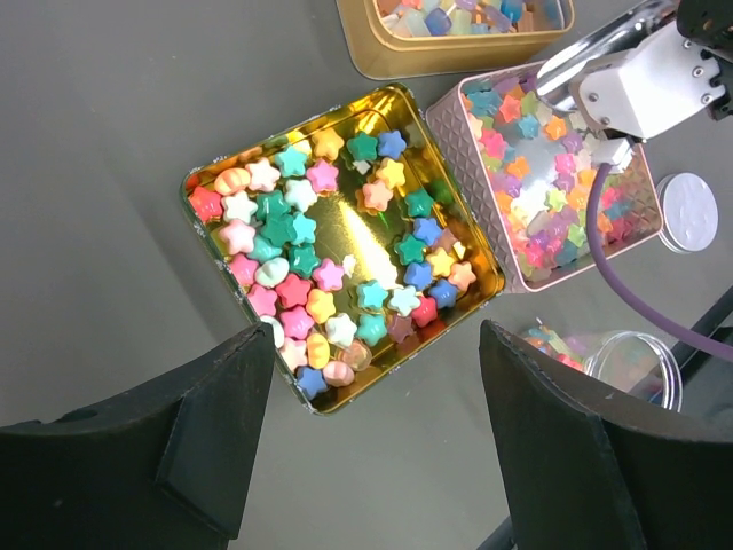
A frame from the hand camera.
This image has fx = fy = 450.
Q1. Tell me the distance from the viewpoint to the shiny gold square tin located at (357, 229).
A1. Approximately 34.0 centimetres.

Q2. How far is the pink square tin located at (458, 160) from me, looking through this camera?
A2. 35.4 centimetres or so.

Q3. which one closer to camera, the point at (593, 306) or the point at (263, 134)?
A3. The point at (263, 134) is closer to the camera.

